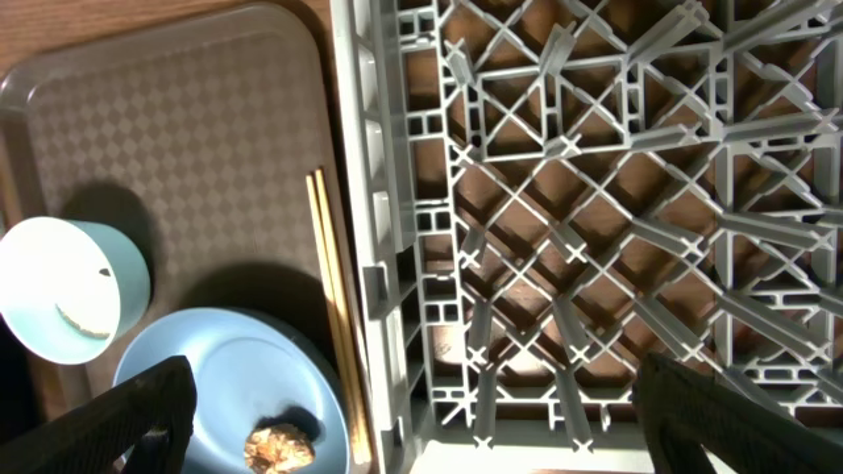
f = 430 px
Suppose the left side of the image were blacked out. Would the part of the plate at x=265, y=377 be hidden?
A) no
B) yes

B

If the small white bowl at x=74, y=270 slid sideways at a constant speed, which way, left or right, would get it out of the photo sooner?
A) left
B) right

A

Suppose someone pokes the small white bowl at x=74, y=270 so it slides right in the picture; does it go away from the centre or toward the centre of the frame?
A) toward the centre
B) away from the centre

A

